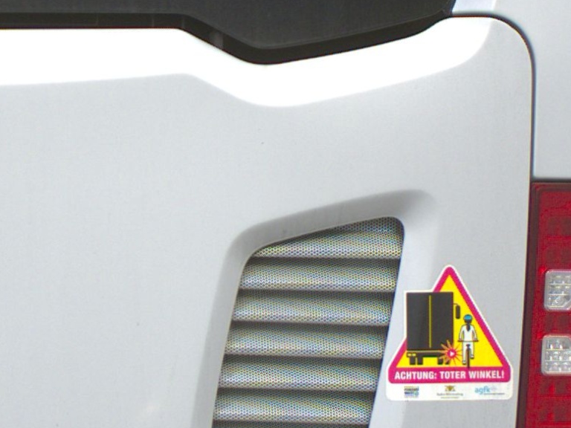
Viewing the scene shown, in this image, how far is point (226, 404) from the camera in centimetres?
383

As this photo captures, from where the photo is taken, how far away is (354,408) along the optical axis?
3927mm

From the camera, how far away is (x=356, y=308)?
3.91m

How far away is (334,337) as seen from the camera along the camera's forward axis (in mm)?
3908

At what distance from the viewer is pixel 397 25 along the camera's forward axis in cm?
388

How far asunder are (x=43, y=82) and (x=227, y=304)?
0.43 meters

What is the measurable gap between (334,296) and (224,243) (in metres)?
0.28

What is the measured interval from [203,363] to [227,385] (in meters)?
0.05

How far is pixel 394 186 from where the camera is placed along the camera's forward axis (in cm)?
384

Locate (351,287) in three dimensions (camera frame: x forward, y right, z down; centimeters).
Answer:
(388, 10, 11)

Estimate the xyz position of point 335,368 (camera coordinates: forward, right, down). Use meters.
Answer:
(3.96, 0.08, 0.24)

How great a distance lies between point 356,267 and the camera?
3902 mm

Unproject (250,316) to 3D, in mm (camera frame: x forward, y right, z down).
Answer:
(3834, -52, 152)

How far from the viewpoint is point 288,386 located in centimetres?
382

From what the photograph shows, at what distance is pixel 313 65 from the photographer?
3844 mm
